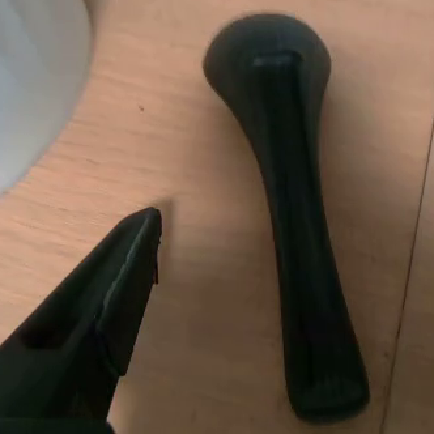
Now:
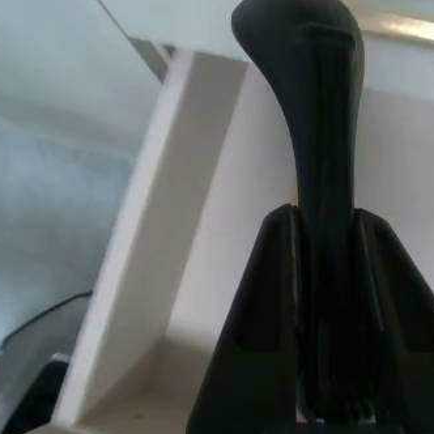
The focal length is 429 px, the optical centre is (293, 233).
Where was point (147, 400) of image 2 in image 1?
out of view
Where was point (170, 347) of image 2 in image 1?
out of view
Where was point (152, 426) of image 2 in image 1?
out of view
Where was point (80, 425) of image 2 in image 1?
out of view
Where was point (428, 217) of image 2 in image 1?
out of view
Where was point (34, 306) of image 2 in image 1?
out of view
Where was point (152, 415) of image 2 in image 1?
out of view
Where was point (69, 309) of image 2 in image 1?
out of view
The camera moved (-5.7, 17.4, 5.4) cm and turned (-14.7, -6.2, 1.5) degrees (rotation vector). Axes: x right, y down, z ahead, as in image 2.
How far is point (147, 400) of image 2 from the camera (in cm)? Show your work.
In image 1: out of view, so can't triangulate
Depth ≈ 43.5 cm
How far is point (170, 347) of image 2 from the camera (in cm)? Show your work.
In image 1: out of view, so can't triangulate
Depth ≈ 46.5 cm
